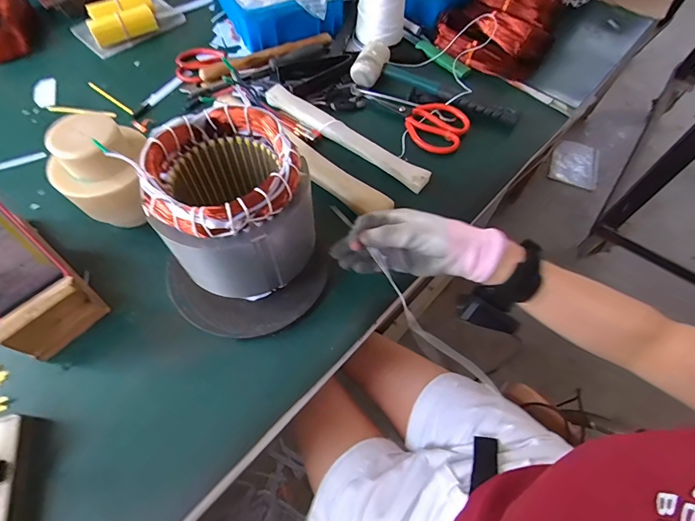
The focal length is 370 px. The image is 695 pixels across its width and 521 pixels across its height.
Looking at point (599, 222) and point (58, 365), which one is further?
point (599, 222)

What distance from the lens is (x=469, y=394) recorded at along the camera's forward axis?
0.546 meters

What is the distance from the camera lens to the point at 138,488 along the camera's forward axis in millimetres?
381

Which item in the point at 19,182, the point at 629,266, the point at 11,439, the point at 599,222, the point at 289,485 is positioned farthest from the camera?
the point at 629,266

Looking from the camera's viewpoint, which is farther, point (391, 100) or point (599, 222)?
point (599, 222)

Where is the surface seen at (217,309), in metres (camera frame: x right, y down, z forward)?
(-0.152, 0.057, 0.433)

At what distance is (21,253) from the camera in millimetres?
414

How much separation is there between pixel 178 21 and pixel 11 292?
0.583m

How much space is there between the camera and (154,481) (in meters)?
0.389

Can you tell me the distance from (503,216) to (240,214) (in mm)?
1420

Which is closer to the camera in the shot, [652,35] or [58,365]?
[58,365]

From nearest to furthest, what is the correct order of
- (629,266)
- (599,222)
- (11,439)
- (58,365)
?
1. (11,439)
2. (58,365)
3. (599,222)
4. (629,266)

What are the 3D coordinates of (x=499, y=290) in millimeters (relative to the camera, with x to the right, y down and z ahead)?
(162, 32, 397)

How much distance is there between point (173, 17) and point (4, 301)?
591 mm

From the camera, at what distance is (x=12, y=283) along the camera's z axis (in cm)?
40.8

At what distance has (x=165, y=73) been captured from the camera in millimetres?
640

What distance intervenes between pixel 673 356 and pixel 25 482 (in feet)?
1.993

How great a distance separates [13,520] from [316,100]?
2.035ft

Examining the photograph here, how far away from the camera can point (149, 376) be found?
41.3 centimetres

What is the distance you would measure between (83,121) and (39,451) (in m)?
0.343

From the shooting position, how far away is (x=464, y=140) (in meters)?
0.589

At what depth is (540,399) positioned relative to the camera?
0.614m

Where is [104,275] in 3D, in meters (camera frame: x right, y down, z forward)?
(-0.303, 0.019, 0.462)
